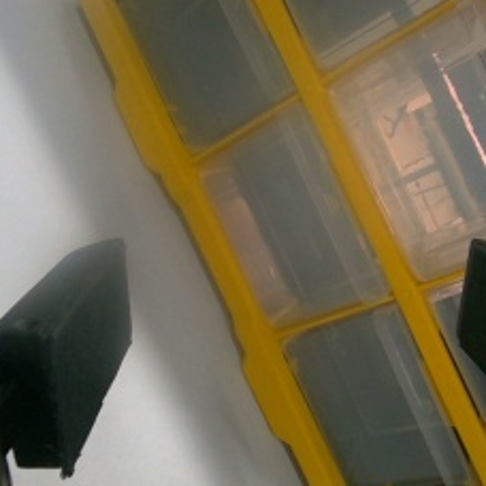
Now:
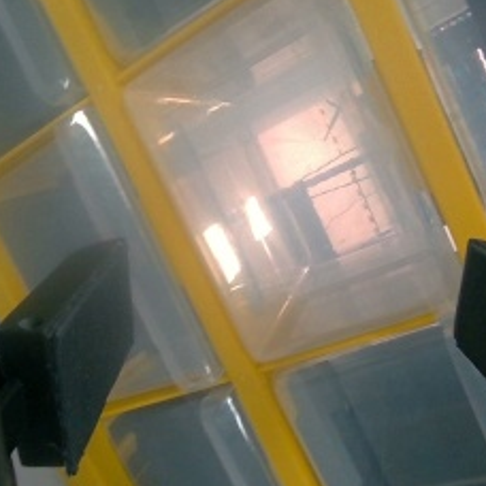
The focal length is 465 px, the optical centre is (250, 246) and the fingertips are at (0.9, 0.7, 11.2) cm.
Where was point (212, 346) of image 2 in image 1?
[383, 272]
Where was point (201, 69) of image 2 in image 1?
[386, 75]
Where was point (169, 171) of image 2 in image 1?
[358, 148]
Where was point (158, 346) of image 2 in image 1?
[348, 272]
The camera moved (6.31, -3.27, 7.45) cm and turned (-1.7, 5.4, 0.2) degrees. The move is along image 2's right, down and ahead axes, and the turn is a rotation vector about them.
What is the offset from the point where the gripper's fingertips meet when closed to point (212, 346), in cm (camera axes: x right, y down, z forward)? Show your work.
In image 1: (383, 272)
Lens distortion: small
Without the rotation = (383, 272) rotated by (1.7, -5.4, -0.2) degrees = (337, 257)
Disparity in x = 337 - 212 = 125 px
Pixels from centre = 337 - 250 = 87 px
Depth = (focal length × move right - pixels from centre × move ahead) / disparity = (465 × 6.31 - 87 × 7.45) / 125 = (2934.15 - 648.15) / 125 = 2286 / 125 = 18.3 cm
Right of the camera = (x - centre x) × depth / focal length = (212 - 250) × 18.3 / 465 = -1.5 cm
Down from the camera = (y - centre y) × depth / focal length = (346 - 246) × 18.3 / 465 = 3.9 cm
From the fingertips = (right, down, depth) - fingertips = (-1.5, 3.9, 18.3) - (0.9, 0.7, 11.2) = (-2.4, 3.2, 7.1) cm
Is that point where the fingertips would close? no
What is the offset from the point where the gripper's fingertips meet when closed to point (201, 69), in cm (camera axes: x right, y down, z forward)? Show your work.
In image 1: (386, 75)
Lens distortion: small
Without the rotation = (386, 75) rotated by (1.7, -5.4, -0.2) degrees = (340, 63)
Disparity in x = 340 - 201 = 139 px
Pixels from centre = 340 - 250 = 90 px
Depth = (focal length × move right - pixels from centre × move ahead) / disparity = (465 × 6.31 - 90 × 7.45) / 139 = (2934.15 - 670.5) / 139 = 2263.65 / 139 = 16.3 cm
Right of the camera = (x - centre x) × depth / focal length = (201 - 250) × 16.3 / 465 = -1.7 cm
Down from the camera = (y - centre y) × depth / focal length = (69 - 246) × 16.3 / 465 = -6.2 cm
From the fingertips = (right, down, depth) - fingertips = (-1.7, -6.2, 16.3) - (0.9, 0.7, 11.2) = (-2.6, -6.9, 5.1) cm
Is that point where the fingertips would close? no
